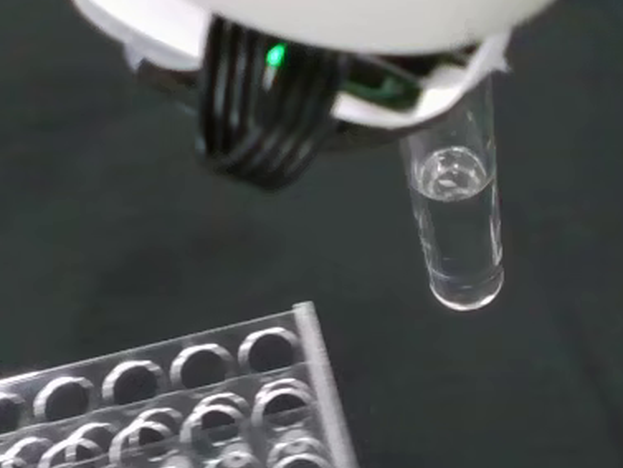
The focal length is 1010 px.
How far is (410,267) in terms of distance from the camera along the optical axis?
0.442 metres

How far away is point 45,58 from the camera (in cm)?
55.4

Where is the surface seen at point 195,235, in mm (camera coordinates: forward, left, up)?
(466, 54, -1)

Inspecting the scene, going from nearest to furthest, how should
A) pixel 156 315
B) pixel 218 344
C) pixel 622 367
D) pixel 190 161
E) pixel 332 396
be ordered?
pixel 332 396, pixel 218 344, pixel 622 367, pixel 156 315, pixel 190 161

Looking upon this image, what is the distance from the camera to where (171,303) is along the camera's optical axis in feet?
1.454

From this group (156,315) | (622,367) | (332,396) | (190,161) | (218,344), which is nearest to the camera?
(332,396)

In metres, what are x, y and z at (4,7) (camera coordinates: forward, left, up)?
(0.586, 0.177, 0.131)

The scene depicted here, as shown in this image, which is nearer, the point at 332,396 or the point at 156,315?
the point at 332,396

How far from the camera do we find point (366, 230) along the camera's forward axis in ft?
1.499

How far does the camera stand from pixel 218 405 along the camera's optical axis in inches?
15.50

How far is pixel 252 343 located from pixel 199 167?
0.140m

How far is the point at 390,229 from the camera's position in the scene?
17.96 inches

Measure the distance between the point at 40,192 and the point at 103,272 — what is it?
0.208ft

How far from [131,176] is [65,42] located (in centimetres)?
11.4

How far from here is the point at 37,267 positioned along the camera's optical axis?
18.26 inches

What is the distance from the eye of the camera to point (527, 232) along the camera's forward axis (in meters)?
0.447

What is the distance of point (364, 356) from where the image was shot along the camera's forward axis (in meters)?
0.416

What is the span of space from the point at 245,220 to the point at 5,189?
0.125 meters

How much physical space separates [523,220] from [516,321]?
0.053m

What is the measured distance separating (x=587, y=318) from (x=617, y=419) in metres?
0.047

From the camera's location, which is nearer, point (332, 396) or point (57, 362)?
point (332, 396)

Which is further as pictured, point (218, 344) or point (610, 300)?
point (610, 300)

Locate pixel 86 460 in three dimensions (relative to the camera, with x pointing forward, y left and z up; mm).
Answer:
(388, 88, -89)
